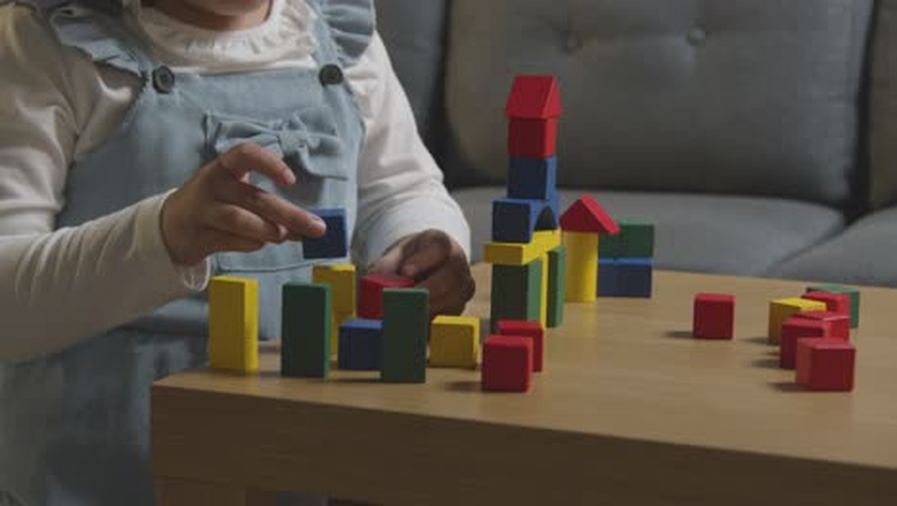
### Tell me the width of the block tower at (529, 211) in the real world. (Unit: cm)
4.4 centimetres

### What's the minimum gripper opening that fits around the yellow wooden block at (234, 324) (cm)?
3.2 centimetres

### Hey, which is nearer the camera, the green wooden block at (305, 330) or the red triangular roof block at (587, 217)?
The green wooden block

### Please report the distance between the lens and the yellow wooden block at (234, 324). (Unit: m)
1.558 metres

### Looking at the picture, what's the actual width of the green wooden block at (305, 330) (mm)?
34 millimetres

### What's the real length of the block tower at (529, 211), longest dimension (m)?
0.171 metres

